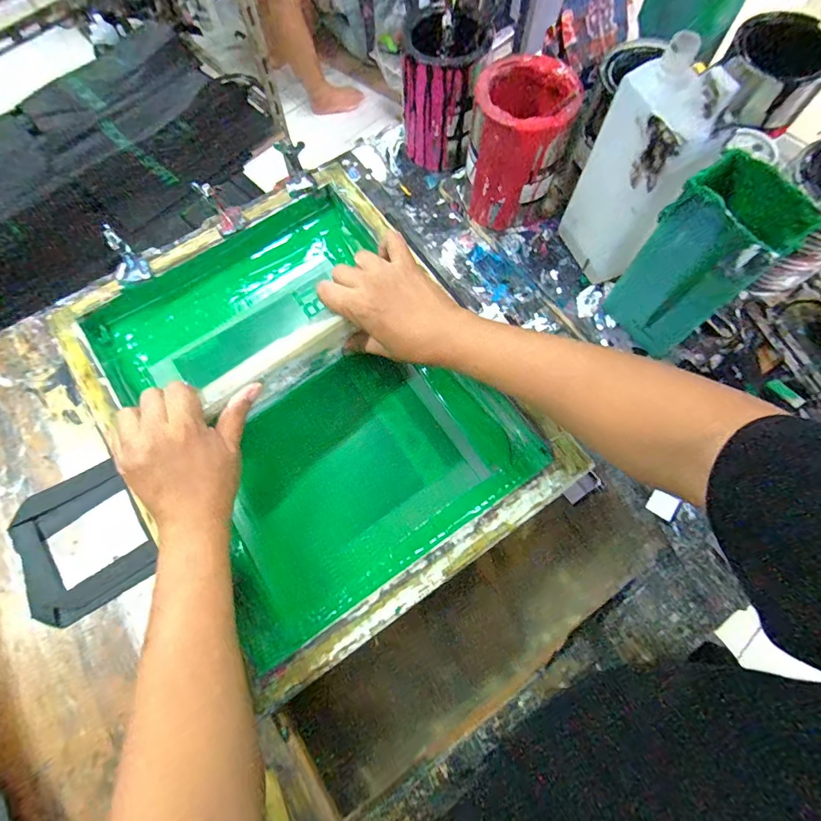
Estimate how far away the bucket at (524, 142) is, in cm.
51.5
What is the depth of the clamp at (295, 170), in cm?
54.0
